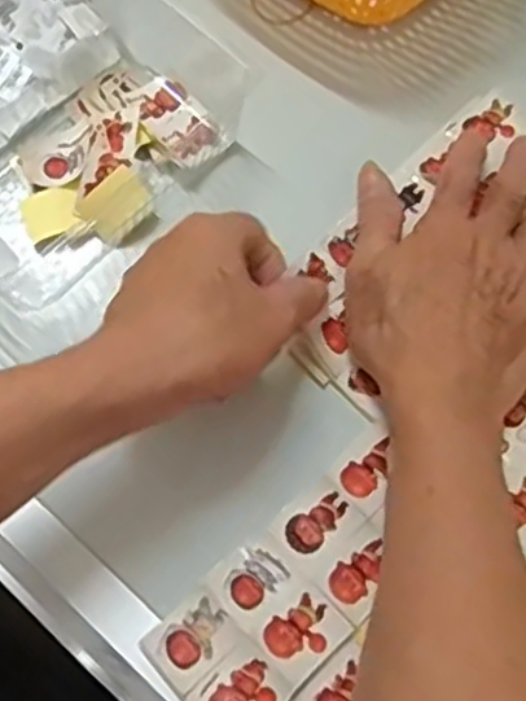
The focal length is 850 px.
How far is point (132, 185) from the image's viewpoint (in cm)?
47.1

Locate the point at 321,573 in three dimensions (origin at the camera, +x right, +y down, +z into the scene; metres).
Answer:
(0.026, 0.104, 0.418)

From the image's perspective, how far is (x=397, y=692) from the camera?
12.48 inches

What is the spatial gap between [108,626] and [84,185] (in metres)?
0.23

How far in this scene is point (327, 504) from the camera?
1.402ft

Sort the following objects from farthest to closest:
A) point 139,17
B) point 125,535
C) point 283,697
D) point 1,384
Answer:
point 139,17 → point 125,535 → point 283,697 → point 1,384

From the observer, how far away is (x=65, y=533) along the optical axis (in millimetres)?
437

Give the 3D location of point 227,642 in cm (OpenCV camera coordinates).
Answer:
(-1.8, 13.2, 40.4)

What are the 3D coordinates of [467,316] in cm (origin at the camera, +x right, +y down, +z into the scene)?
(9.8, -1.8, 42.9)

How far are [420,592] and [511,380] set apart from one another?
139 mm

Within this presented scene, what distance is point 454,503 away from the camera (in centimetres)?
35.5

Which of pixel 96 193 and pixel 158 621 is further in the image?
pixel 96 193

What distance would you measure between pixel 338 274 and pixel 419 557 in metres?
0.17

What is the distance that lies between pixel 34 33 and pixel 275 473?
29.9cm

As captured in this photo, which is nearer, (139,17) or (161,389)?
(161,389)

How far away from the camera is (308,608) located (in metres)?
0.41

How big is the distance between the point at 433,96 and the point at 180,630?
339 millimetres

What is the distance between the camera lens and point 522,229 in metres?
0.46

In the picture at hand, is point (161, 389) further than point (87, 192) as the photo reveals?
No

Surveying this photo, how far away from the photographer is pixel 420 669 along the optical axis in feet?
1.03

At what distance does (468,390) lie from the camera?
39.6 cm

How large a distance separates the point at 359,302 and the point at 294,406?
6.5 cm

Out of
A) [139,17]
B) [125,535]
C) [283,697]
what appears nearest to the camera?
[283,697]
